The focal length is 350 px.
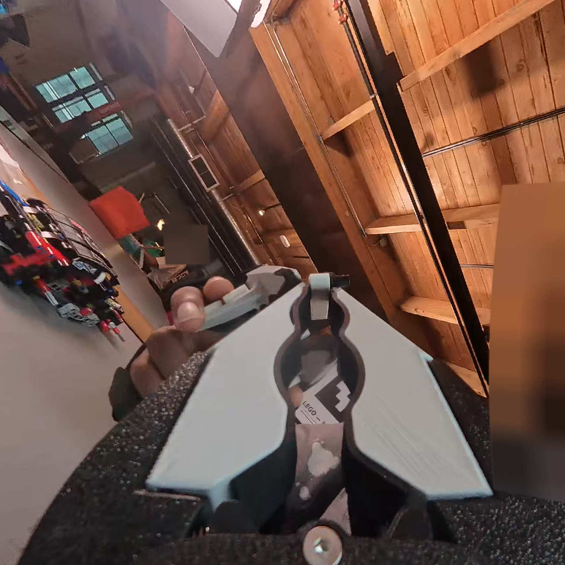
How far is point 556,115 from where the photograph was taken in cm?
228.2

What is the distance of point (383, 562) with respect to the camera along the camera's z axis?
44mm

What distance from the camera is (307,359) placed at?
0.610ft

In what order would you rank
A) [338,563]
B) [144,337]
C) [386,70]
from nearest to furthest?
[338,563], [144,337], [386,70]

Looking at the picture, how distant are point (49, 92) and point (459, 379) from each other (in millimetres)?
7073

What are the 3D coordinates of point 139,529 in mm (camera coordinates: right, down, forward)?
(-23, 41, 56)

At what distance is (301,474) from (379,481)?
15.10 inches

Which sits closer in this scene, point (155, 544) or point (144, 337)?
point (155, 544)

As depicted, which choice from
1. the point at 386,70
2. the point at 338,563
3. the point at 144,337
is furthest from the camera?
the point at 386,70

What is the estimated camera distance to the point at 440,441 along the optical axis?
0.214 feet

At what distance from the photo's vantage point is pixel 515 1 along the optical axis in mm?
2215

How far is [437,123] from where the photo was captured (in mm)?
3137

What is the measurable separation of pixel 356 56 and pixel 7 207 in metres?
3.26

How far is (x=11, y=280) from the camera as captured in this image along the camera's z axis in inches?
13.13

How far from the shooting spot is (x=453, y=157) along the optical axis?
3.16 metres

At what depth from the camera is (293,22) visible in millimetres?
4064

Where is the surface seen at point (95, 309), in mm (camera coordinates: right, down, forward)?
(-245, 44, 499)

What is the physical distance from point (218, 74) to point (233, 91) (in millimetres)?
198

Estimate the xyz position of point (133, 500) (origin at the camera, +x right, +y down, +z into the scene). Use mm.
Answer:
(-26, 39, 60)

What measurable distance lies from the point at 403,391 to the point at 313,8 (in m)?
4.48

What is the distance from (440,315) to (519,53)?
257.1 cm
